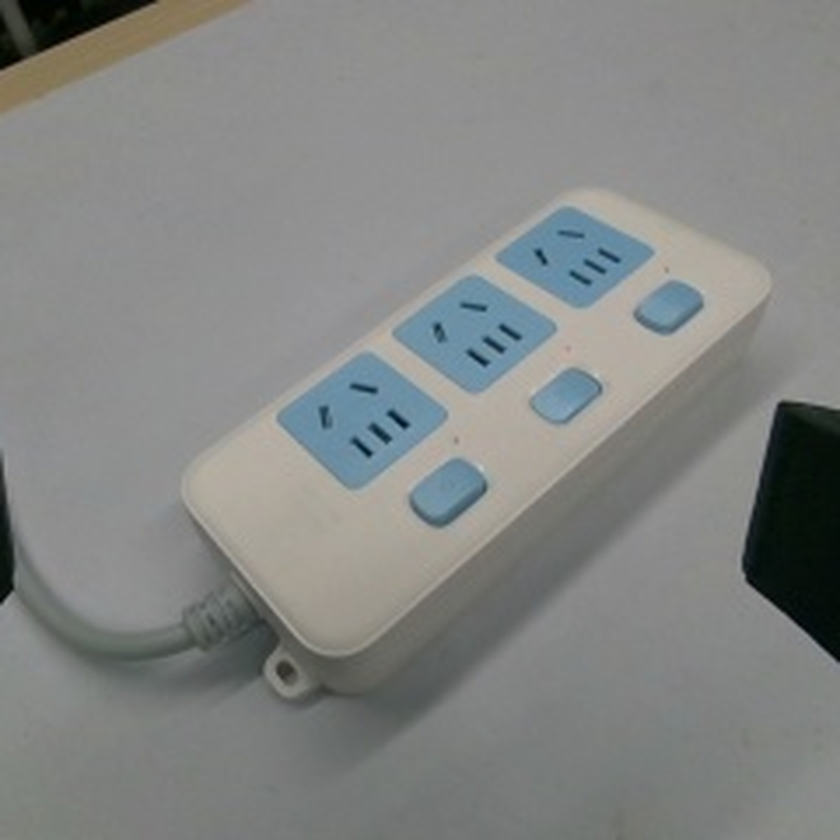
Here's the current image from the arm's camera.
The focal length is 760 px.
Query: what depth is the power strip at
Result: Around 7.6 inches
Query: Check whether the width of the power strip is under 7 inches. Return a boolean.
Result: True
